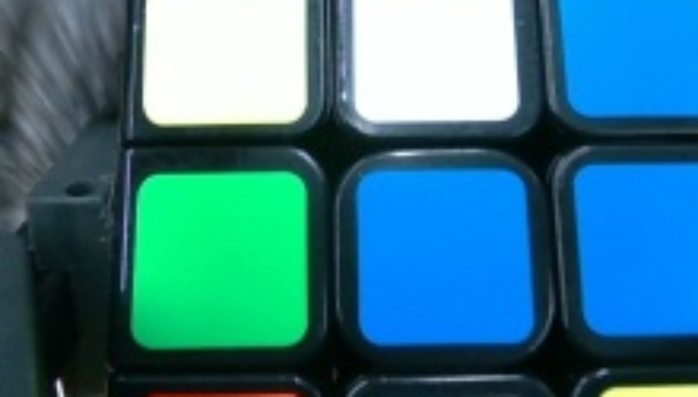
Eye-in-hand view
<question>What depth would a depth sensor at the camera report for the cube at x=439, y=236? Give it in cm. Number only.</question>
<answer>7.2</answer>
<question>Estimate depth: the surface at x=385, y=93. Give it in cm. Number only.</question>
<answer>7.5</answer>
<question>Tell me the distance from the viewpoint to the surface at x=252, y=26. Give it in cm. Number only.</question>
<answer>7.6</answer>
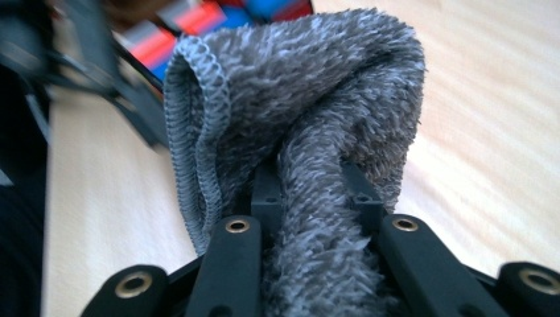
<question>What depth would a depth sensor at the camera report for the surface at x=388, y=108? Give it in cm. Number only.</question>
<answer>9.3</answer>
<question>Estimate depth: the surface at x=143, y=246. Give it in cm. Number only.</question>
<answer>16.3</answer>
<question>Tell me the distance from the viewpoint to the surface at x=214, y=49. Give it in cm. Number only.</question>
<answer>7.0</answer>
